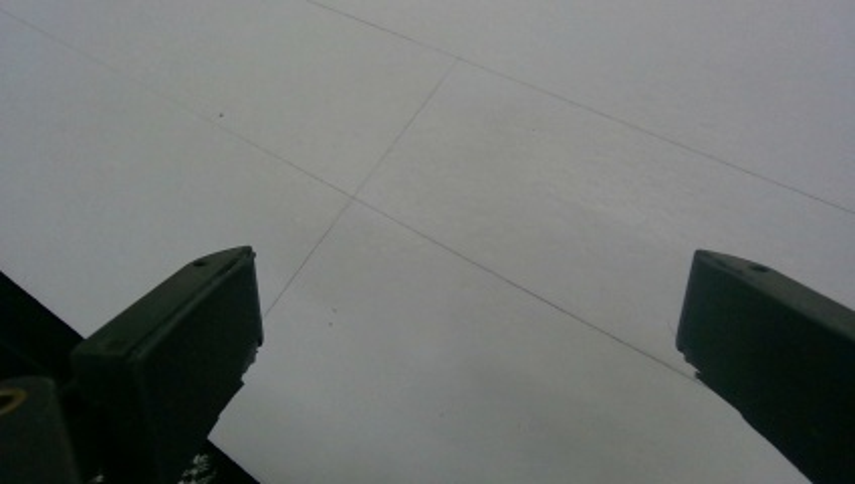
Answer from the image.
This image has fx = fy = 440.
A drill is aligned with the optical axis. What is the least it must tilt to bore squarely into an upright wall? about 67°
